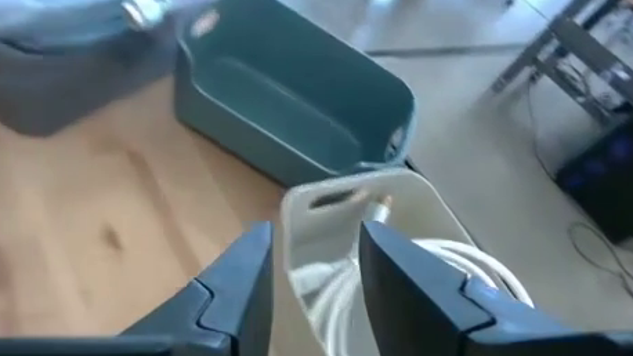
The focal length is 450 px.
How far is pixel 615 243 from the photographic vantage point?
8.222ft

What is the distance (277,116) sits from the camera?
17.40 inches

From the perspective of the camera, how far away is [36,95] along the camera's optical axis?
0.915 ft

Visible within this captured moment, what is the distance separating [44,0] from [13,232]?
0.14 metres

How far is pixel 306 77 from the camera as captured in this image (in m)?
0.46

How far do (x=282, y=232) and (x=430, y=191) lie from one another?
0.14m

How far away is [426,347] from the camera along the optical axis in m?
0.08

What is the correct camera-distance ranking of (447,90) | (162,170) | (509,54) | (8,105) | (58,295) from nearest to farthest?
(58,295)
(8,105)
(162,170)
(447,90)
(509,54)

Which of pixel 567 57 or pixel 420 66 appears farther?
pixel 567 57

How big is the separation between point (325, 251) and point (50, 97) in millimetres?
228

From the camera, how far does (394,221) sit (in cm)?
36.4

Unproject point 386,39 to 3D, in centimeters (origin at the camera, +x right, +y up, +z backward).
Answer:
(43.4, 87.1, -282.9)

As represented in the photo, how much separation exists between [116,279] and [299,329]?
0.12 metres

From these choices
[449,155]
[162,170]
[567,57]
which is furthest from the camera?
[567,57]

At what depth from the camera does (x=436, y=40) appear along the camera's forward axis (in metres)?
3.16

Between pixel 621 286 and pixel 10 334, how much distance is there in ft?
8.76

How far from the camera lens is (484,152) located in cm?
249.8

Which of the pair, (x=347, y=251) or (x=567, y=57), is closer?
(x=347, y=251)

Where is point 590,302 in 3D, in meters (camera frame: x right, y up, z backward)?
(1.220, -0.556, -2.088)

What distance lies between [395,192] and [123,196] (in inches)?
7.98

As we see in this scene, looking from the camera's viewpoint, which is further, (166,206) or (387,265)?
(166,206)

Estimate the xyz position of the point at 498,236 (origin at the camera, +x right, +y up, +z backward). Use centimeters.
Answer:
(81.6, -26.3, -208.7)

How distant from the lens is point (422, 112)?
2.47 meters
